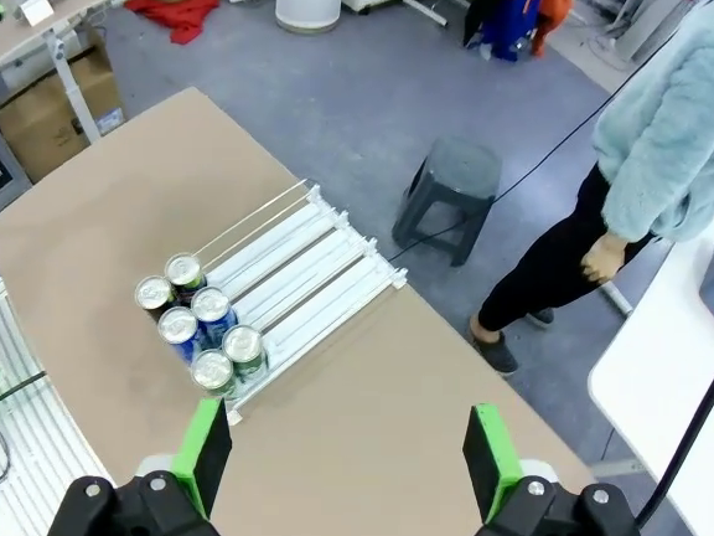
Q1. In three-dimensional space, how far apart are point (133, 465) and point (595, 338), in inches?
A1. 73.7 in

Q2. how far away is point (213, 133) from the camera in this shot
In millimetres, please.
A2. 889 mm

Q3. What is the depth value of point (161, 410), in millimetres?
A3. 632 mm

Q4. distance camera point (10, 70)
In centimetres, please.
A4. 160.2 cm

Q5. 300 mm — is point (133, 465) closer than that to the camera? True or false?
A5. False

